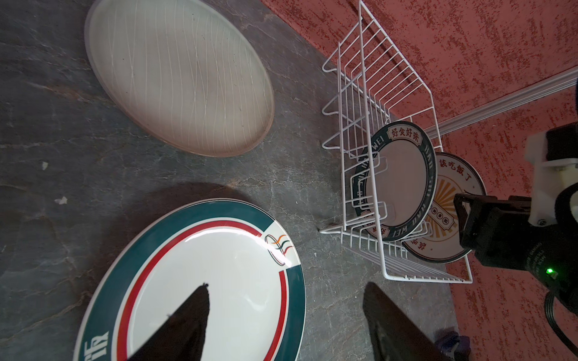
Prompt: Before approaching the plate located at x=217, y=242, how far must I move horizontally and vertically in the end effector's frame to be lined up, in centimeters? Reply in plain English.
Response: To line the gripper up with the plate located at x=217, y=242 in its own frame, it should move 7.4 cm to the left and 6.8 cm down.

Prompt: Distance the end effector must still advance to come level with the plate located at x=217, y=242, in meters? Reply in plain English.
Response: The forward distance from the fingertips along the approach axis to the plate located at x=217, y=242 is 0.104 m.

